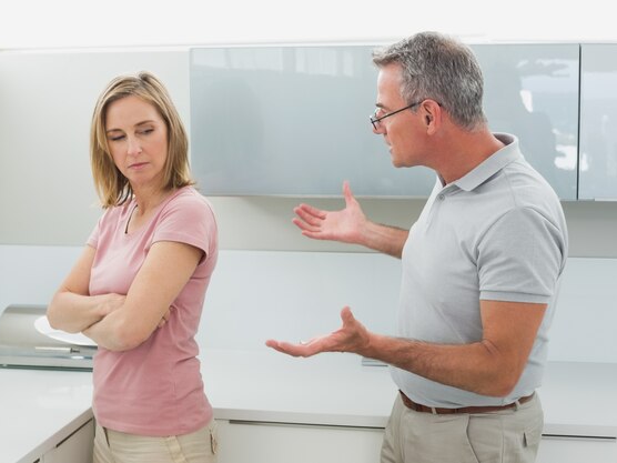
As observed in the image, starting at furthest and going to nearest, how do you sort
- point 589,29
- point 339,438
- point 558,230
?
1. point 589,29
2. point 339,438
3. point 558,230

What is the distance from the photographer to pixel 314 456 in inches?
88.8

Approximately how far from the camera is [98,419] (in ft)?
6.43

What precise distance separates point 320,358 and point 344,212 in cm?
70

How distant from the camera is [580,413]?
7.37ft

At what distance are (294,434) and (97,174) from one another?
33.8 inches

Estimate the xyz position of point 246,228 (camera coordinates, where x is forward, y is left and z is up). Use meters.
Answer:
(2.88, 0.21, 0.01)

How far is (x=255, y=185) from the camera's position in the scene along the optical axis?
2445 millimetres

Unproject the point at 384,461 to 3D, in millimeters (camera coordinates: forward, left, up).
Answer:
(2099, -189, -572)

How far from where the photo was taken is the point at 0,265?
3.01m

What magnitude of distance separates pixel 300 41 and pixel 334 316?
3.07ft

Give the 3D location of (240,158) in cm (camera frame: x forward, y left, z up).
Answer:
(244, 20, 21)

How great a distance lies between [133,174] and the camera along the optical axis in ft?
6.30

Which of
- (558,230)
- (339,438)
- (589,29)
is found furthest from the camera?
(589,29)

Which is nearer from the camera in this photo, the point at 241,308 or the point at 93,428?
the point at 93,428

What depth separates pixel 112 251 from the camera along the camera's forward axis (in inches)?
78.1

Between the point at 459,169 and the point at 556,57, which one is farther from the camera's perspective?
the point at 556,57

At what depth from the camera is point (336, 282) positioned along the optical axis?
2.85 metres

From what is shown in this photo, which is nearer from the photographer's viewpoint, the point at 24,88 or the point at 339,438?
the point at 339,438

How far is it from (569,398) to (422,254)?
83 centimetres

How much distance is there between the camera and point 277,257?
9.41 ft

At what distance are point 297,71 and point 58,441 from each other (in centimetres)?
118

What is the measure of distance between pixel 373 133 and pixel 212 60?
0.51 m
